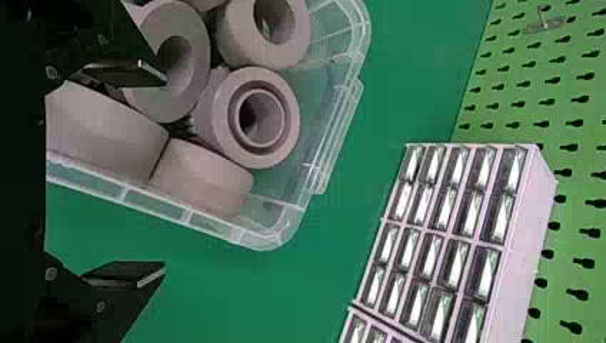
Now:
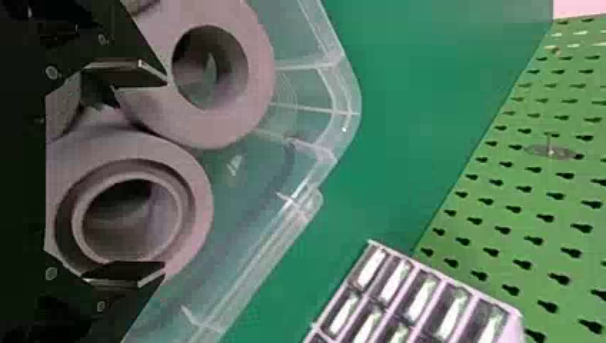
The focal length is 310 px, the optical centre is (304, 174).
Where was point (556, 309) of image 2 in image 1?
[577, 147]
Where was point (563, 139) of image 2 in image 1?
[554, 9]
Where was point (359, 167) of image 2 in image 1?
[380, 86]
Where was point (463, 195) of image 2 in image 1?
[477, 89]
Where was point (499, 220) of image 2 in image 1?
[513, 98]
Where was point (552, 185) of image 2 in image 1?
[553, 52]
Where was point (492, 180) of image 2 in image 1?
[499, 69]
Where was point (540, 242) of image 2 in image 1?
[553, 101]
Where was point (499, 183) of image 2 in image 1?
[506, 68]
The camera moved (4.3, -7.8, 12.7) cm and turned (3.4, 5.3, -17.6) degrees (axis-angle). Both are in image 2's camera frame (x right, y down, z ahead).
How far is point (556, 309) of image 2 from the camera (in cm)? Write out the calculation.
In image 1: (577, 147)
Lens distortion: small
Without the rotation = (577, 147) rotated by (-3.4, -5.3, 17.6) degrees = (524, 240)
Disparity in y = 240 - 309 = -69 px
Pixels from centre = 240 - 174 = 66 px
Depth = (focal length * move down - pixels from centre * move ahead) / disparity = (310 * (-7.8) - 66 * 12.7) / (-69) = (-2418 - 838.2) / (-69) = -3256.2 / (-69) = 47.2 cm
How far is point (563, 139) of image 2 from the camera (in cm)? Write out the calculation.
In image 1: (554, 9)
Lens distortion: small
Without the rotation = (554, 9) rotated by (-3.4, -5.3, 17.6) degrees = (537, 113)
Disparity in x = 537 - 563 = -26 px
Pixels from centre = 537 - 304 = 233 px
Depth = (focal length * move right - pixels from centre * move ahead) / disparity = (310 * 4.3 - 233 * 12.7) / (-26) = (1333 - 2959.1) / (-26) = -1626.1 / (-26) = 62.5 cm
